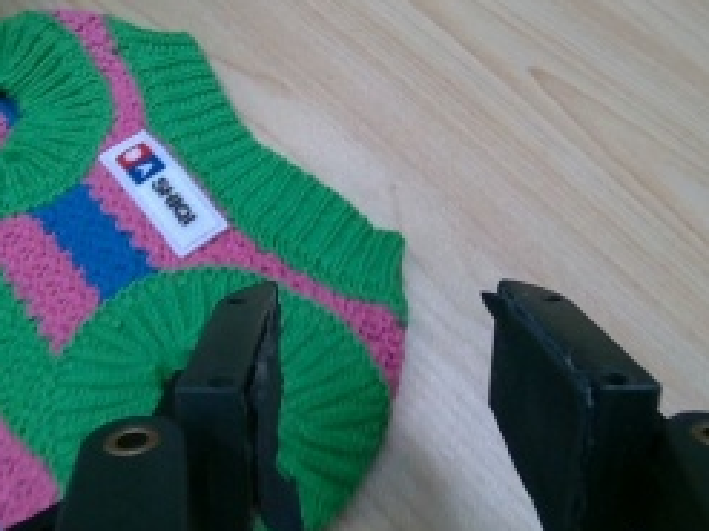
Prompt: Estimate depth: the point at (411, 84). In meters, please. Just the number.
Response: 0.189

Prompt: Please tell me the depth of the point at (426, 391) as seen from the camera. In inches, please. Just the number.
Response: 5.6

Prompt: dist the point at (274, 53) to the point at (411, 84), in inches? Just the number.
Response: 1.7

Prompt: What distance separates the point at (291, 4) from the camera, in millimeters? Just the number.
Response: 205

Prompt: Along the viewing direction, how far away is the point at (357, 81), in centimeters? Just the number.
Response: 18.9

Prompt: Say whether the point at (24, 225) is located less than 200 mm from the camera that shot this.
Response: yes

